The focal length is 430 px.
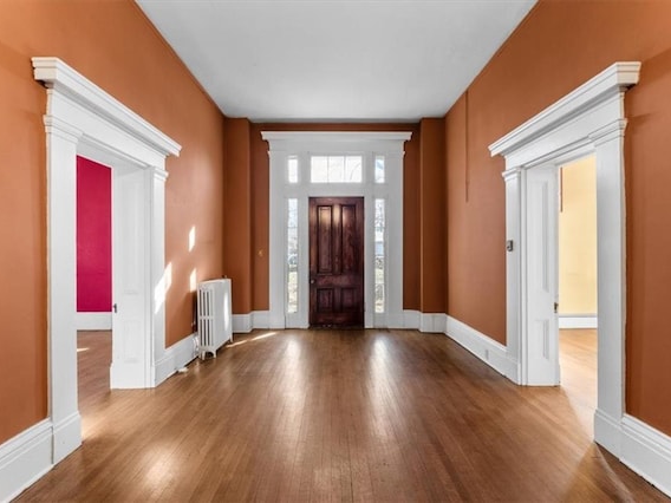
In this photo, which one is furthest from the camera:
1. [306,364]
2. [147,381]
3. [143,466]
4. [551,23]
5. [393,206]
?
[393,206]

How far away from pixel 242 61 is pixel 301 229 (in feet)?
10.4

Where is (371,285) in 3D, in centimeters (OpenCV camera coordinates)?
(65, 60, 764)

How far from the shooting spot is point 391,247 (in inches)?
301

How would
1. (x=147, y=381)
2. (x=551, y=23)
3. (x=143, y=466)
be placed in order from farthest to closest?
1. (x=147, y=381)
2. (x=551, y=23)
3. (x=143, y=466)

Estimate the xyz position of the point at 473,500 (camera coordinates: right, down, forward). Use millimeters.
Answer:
(761, 1372, 2335)

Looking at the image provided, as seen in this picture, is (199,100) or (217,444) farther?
(199,100)

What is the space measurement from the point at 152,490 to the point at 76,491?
1.42 feet

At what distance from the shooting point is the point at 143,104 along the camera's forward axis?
4220 mm

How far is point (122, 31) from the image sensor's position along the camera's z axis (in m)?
3.80

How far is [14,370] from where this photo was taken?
2.53 metres

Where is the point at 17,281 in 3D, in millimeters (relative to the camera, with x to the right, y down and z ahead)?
(-1847, 175, 2558)

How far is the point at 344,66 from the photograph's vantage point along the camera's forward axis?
5.22m

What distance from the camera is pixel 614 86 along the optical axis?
2667 mm

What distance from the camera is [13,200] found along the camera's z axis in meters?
2.54

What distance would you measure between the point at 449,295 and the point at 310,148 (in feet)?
11.6

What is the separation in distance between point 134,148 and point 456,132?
4612mm

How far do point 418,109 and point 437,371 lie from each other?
4153 millimetres

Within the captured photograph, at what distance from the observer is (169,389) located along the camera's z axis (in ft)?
14.3

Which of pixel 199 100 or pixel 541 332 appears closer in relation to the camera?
pixel 541 332

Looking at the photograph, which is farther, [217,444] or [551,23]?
[551,23]

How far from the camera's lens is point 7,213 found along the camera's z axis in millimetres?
2490

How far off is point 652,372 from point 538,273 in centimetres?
184
